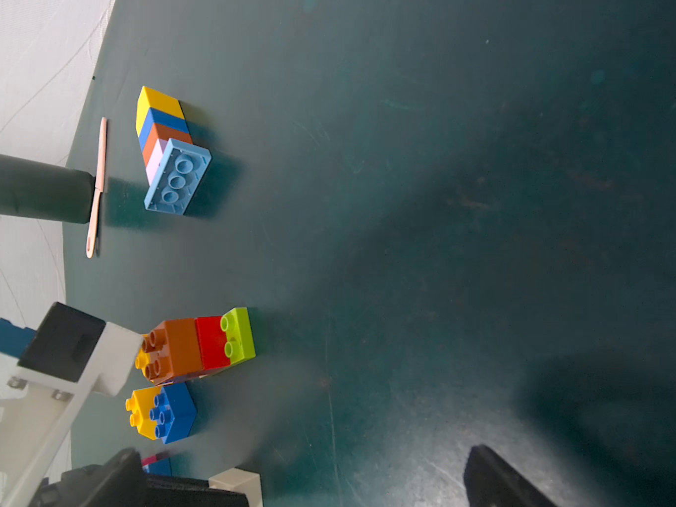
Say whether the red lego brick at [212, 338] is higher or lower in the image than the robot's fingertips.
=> In the image, the red lego brick at [212, 338] appears higher than the robot's fingertips.
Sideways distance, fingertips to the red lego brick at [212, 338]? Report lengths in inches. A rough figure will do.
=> Roughly 2 in left for the red lego brick at [212, 338].
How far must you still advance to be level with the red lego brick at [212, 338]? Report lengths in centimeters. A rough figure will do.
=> The red lego brick at [212, 338] is 12 cm ahead.
